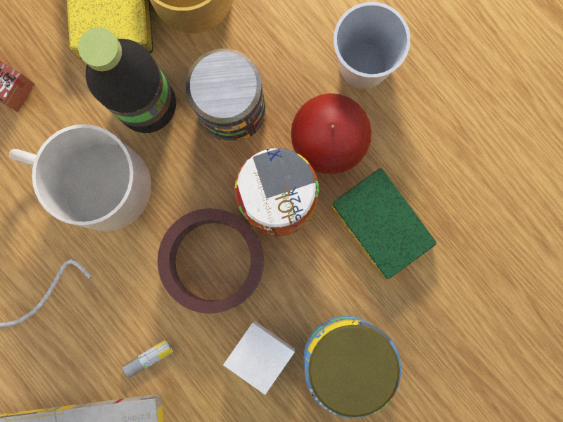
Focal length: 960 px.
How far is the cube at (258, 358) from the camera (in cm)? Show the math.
Actual size ≈ 5.0 cm
Edge pixels: (244, 379), (275, 335)
Size in pixels = sqrt((275 - 244)^2 + (379 - 335)^2) = 54 px
Distance from the camera = focal length * actual size / size in pixels = 960 * 5.0 / 54 = 88.9 cm
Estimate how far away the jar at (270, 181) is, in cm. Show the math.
Actual size ≈ 7.9 cm
Edge pixels: (253, 155), (302, 227)
Size in pixels = sqrt((302 - 253)^2 + (227 - 155)^2) = 87 px
Distance from the camera = focal length * actual size / size in pixels = 960 * 7.9 / 87 = 87.2 cm
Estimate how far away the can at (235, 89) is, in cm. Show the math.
Actual size ≈ 6.4 cm
Edge pixels: (196, 113), (260, 75)
Size in pixels = sqrt((260 - 196)^2 + (113 - 75)^2) = 74 px
Distance from the camera = focal length * actual size / size in pixels = 960 * 6.4 / 74 = 83.0 cm
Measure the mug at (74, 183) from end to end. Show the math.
Actual size ≈ 9.2 cm
Edge pixels: (42, 205), (129, 147)
Size in pixels = sqrt((129 - 42)^2 + (205 - 147)^2) = 105 px
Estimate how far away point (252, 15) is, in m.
0.956
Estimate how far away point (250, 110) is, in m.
0.829
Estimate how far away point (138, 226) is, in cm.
94.2
